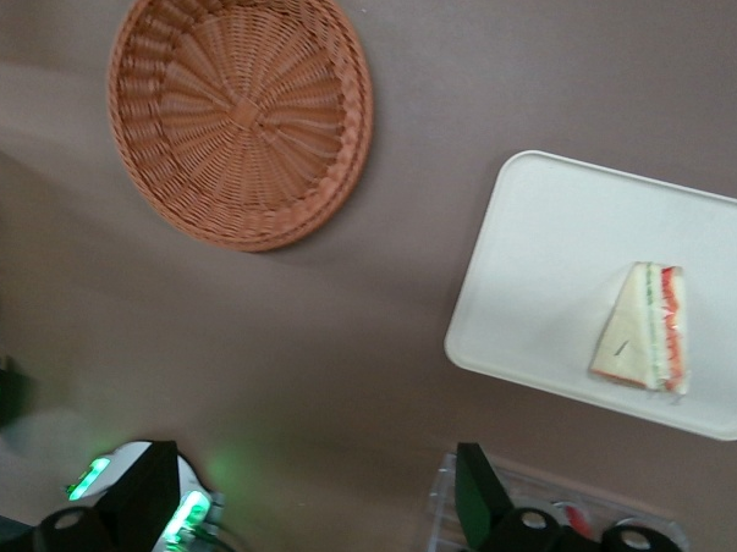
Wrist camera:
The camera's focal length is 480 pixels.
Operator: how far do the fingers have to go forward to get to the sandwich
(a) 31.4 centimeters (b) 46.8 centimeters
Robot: (a) 31.4 centimeters
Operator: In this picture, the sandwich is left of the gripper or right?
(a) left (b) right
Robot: (b) right
